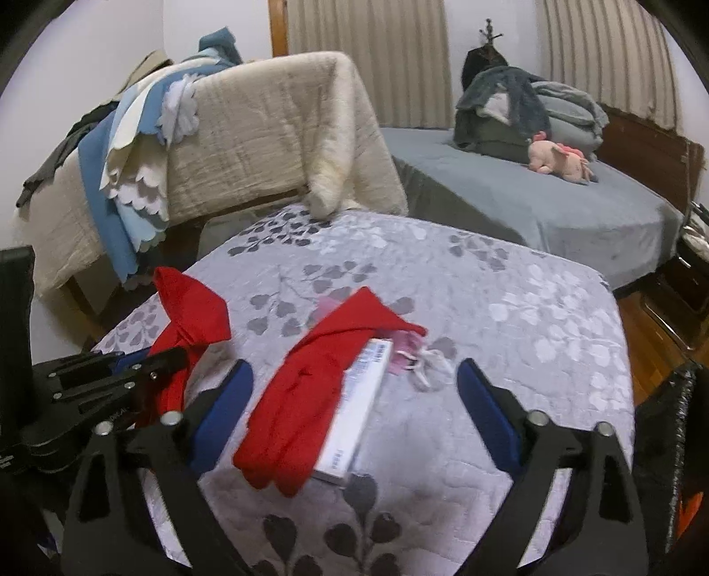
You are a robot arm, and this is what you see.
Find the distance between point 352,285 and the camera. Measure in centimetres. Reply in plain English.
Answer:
That's 29.7 cm.
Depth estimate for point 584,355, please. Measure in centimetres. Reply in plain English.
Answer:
Maybe 18.3 cm.
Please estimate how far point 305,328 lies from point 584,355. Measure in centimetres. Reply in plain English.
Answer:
My estimate is 27.3 cm.
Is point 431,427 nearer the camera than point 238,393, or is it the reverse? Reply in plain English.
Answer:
Point 238,393, by the look of it.
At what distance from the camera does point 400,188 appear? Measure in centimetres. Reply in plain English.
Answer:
I'd say 58.6 cm.
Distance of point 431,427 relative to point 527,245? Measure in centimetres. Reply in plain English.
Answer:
Roughly 47.3 cm in a straight line.
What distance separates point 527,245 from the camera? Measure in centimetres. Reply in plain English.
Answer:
Approximately 47.8 cm.
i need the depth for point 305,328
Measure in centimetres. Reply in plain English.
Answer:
About 25.2 cm from the camera.
